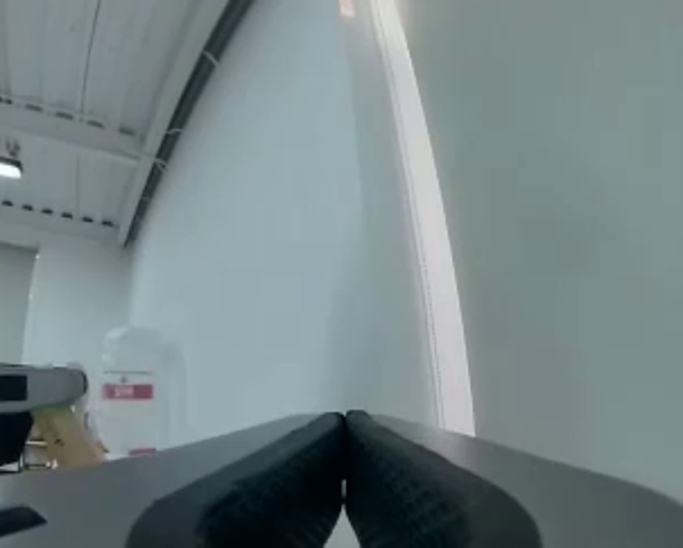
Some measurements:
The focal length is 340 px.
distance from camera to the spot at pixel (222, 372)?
That's 90.0cm.
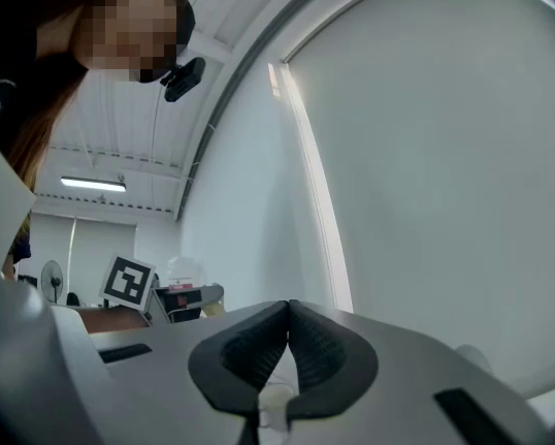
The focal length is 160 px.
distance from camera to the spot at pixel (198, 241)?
That's 152.9cm.
